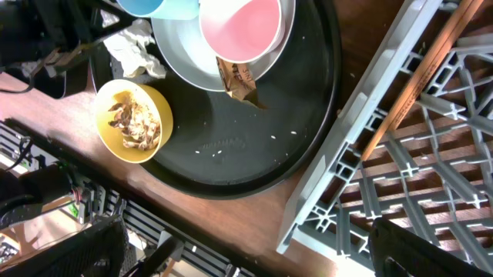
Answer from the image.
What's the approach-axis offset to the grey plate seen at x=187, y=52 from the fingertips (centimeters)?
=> 28.7 cm
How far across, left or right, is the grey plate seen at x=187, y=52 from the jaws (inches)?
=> 3.1 in left
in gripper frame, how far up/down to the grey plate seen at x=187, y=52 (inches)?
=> 1.4 in up
